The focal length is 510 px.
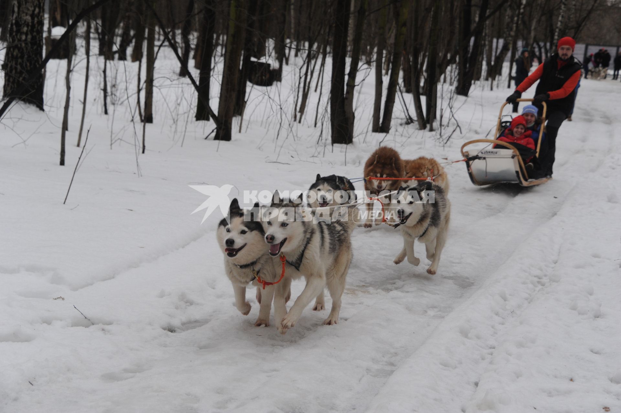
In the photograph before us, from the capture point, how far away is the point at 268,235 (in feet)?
11.1

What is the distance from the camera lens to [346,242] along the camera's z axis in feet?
13.8

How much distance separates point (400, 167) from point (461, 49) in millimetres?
8485

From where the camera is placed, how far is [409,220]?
16.1 feet

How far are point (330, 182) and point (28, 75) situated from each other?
577 centimetres

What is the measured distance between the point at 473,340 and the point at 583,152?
9.18 metres

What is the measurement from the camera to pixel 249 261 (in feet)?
11.8

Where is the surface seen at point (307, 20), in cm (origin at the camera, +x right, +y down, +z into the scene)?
(-11, -649, 1769)

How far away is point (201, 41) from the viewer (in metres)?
14.2

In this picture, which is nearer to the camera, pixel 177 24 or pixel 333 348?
pixel 333 348

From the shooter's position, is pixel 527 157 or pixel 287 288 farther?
pixel 527 157

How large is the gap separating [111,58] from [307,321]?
47.6ft

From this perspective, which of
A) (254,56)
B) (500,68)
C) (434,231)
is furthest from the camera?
(500,68)

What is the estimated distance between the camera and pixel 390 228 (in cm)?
658

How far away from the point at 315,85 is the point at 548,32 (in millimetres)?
22058

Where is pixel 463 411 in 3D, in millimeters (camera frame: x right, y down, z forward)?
(800, 1078, 2658)

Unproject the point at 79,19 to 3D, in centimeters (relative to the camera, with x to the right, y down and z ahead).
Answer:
(-242, -195, 530)

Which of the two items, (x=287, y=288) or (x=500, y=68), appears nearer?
(x=287, y=288)

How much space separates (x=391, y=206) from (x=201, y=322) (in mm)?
2421

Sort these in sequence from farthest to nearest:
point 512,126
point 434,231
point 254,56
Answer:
point 254,56
point 512,126
point 434,231

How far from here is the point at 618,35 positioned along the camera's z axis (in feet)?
175

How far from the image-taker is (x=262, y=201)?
650 cm

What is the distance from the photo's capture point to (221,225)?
366 centimetres
